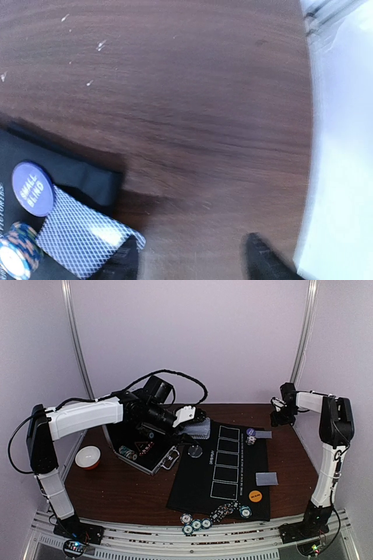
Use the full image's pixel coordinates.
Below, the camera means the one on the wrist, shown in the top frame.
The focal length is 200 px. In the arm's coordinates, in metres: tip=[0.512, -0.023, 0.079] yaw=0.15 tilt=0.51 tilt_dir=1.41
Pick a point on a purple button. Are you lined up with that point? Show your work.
Purple button: pixel (33, 188)
Where the gripper would land: (179, 212)
Error right in the image ≈ -0.122 m
Error up in the image ≈ 0.020 m
Image right, in the arm's axes = (cos(yaw), sin(yaw)) = (cos(0.15), sin(0.15)) = (0.989, 0.149)
Image up, in the arm's axes = (-sin(yaw), cos(yaw)) = (-0.149, 0.989)
Move = error right × image right + error up × image up = -0.122 × (0.989, 0.149) + 0.020 × (-0.149, 0.989) = (-0.124, 0.002) m
Goal = tip + move = (0.512, -0.023) + (-0.124, 0.002) = (0.388, -0.021) m
Length of the move = √((-0.124)² + 0.002²) = 0.124 m
Lined up (within 0.02 m)? 0.124 ≥ 0.02, so no
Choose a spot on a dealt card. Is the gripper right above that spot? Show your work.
Dealt card: pixel (87, 236)
Where the gripper would land: (179, 212)
Error right in the image ≈ -0.071 m
Error up in the image ≈ -0.014 m
Image right, in the arm's axes = (cos(yaw), sin(yaw)) = (cos(0.15), sin(0.15)) = (0.989, 0.149)
Image up, in the arm's axes = (-sin(yaw), cos(yaw)) = (-0.149, 0.989)
Move = error right × image right + error up × image up = -0.071 × (0.989, 0.149) + (-0.014) × (-0.149, 0.989) = (-0.068, -0.024) m
Goal = tip + move = (0.512, -0.023) + (-0.068, -0.024) = (0.444, -0.047) m
Length of the move = √((-0.068)² + (-0.024)²) = 0.072 m
Lined up (within 0.02 m)? 0.072 ≥ 0.02, so no
